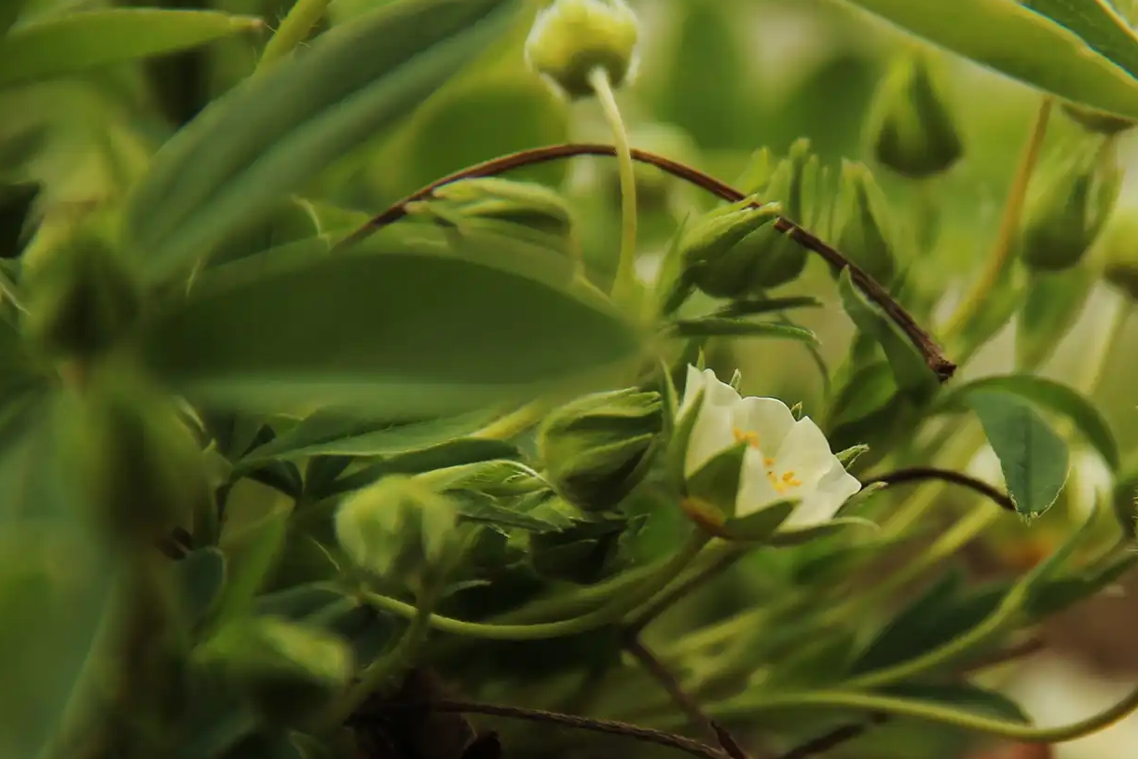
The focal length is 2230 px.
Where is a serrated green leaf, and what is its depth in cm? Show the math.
Pixel: (382, 337)
Edge pixels: (143, 337), (633, 329)
Apparent size = sqrt((633 - 143)^2 + (337 - 329)^2) = 490 px
Real size: about 3.4 cm
Depth = focal length * real size / apparent size = 2230 * 3.4 / 490 = 15.5 cm
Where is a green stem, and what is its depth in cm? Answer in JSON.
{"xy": [971, 718], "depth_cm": 20.3}
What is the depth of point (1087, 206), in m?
0.217
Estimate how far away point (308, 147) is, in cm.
16.6
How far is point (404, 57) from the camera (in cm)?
17.0
